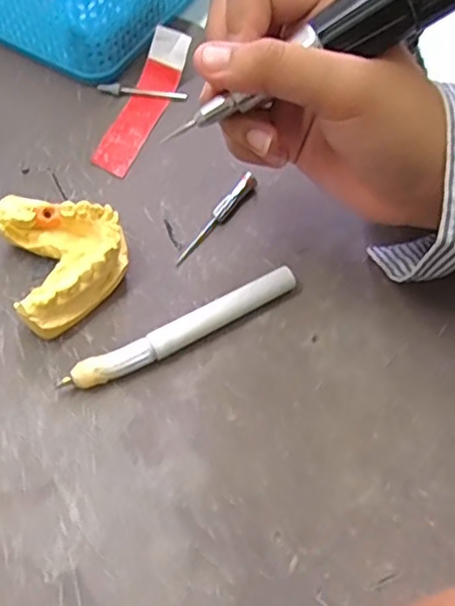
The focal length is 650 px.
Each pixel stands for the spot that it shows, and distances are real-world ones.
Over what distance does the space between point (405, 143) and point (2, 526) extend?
0.689 feet

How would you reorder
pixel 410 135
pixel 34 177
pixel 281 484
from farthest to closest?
1. pixel 34 177
2. pixel 281 484
3. pixel 410 135

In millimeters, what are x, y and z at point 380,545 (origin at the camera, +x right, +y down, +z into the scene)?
(59, 94, 257)

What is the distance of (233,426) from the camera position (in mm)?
274

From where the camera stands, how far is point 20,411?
27.3 cm

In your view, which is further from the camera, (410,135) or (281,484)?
(281,484)

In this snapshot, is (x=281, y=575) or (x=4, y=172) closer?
(x=281, y=575)

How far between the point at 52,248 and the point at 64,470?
9.9 centimetres

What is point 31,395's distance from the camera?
0.28 meters

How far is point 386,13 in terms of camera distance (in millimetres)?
222

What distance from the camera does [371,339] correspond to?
0.958ft

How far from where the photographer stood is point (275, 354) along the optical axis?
0.29 meters

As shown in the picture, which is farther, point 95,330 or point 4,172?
point 4,172

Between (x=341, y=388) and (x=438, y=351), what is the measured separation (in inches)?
1.91

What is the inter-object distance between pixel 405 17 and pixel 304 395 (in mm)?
153

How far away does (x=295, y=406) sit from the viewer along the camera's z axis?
27.8 cm

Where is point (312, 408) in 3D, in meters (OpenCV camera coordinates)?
(0.036, 0.045, 0.278)

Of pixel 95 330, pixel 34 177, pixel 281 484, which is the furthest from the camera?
pixel 34 177

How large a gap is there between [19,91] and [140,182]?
9.2 centimetres

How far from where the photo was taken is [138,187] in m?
0.33

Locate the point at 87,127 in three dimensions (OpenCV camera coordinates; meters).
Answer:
(-0.075, -0.094, 0.342)

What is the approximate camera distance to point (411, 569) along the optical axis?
254mm

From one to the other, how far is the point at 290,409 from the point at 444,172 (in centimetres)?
11.4
